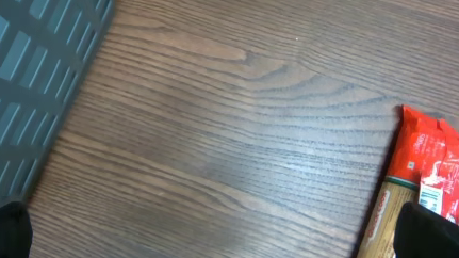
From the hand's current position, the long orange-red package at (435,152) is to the right.
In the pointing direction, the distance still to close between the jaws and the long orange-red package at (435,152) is 157 millimeters.
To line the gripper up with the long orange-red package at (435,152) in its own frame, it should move 182 millimeters right and 87 millimeters down.
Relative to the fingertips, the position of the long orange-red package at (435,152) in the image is higher.
